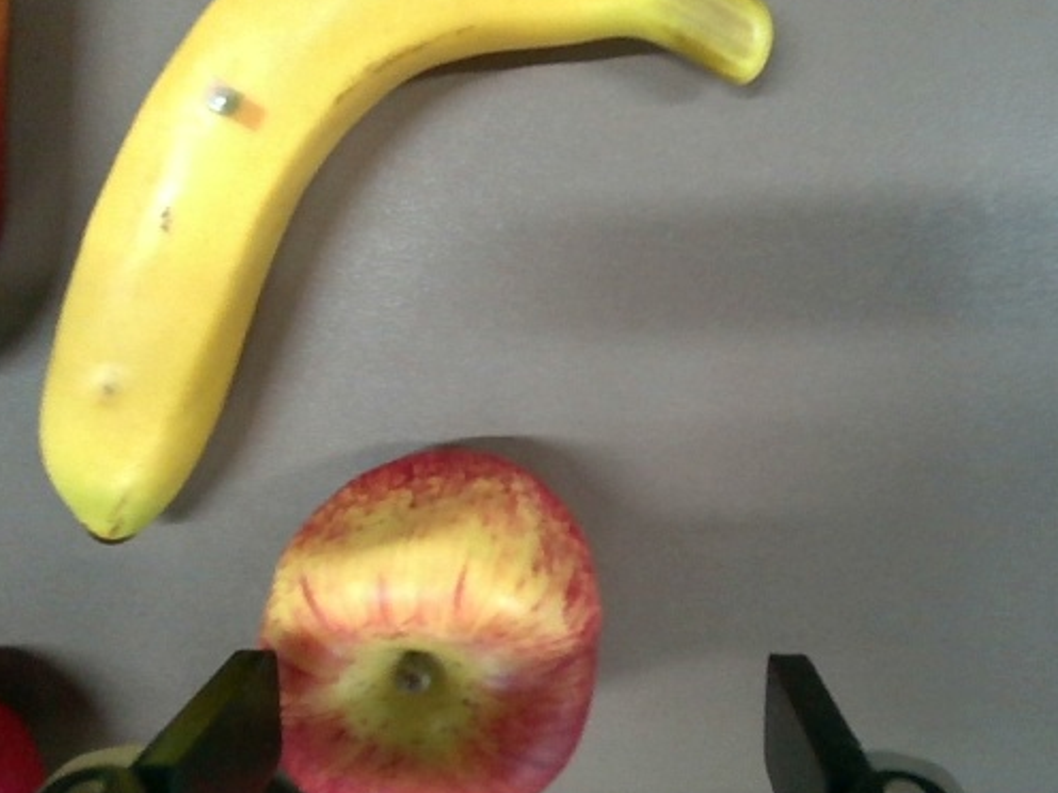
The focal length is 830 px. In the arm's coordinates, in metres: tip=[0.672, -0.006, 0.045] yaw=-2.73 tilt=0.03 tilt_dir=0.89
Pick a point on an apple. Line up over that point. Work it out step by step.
Apple: at (431, 612)
Going straight down, the gripper lands at: (522, 698)
Gap right in the picture ≈ -0.014 m
Gap up in the picture ≈ 0.025 m
Picture right, in the arm's axes = (cos(yaw), sin(yaw)) = (cos(-2.73), sin(-2.73)) = (-0.916, -0.400)
Picture up, in the arm's axes = (-sin(yaw), cos(yaw)) = (0.400, -0.916)
Move = gap right × picture right + gap up × picture up = -0.014 × (-0.916, -0.400) + 0.025 × (0.400, -0.916) = (0.023, -0.017) m
Target = tip + move = (0.672, -0.006) + (0.023, -0.017) = (0.695, -0.023) m
Distance to move = √(0.023² + (-0.017)²) = 0.029 m
Lined up before moving (within 0.02 m)? 0.029 ≥ 0.02, so no
